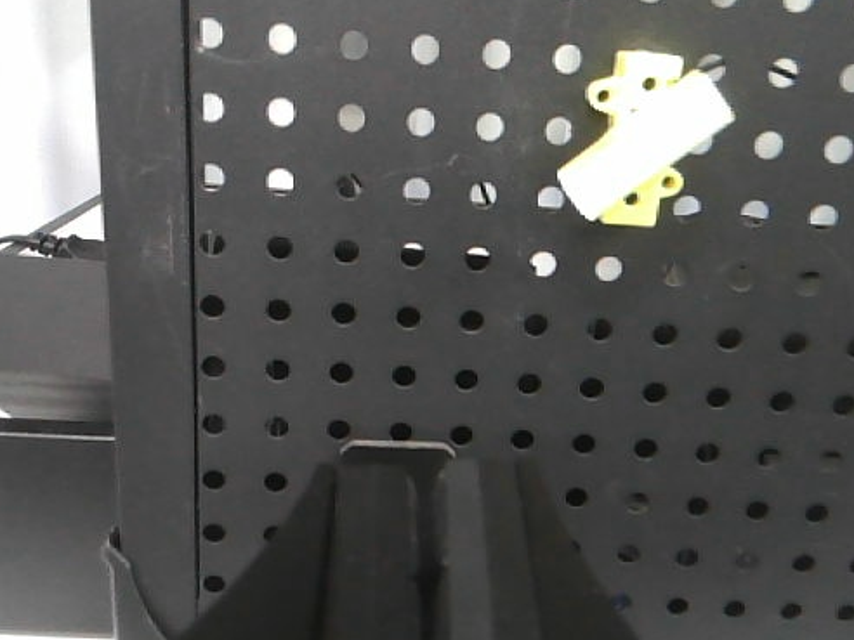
### In terms of distance to the camera, which is greater: the white bar or the black box?
black box

### For the log: distance between the black box and the white bar, in cm? A rough figure will do. Leave out the unit.
19

### How long do you think the white bar is, in cm? A rough figure will do. Leave out the unit.
4

